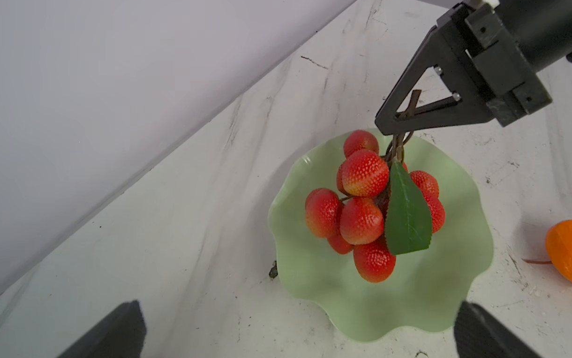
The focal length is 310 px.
The depth of the surface at <33, 191> is 45.5 centimeters.
The distance from the camera to the surface at <365, 175> is 25.6 centimeters.
The estimated depth of the surface at <48, 49> from the camera is 38.4 centimeters.
From where the picture was taken, the surface at <150, 131> is about 53.0 centimeters away.
distance from the surface at <143, 73> to the surface at <33, 191> is roughly 20.9 centimeters
The surface at <376, 206> sits 25.9 centimeters from the camera.
The distance between the lens and the surface at <441, 106> is 22.1 centimeters.
Along the camera's viewing axis, the surface at <143, 73> is 47.4 centimeters out.
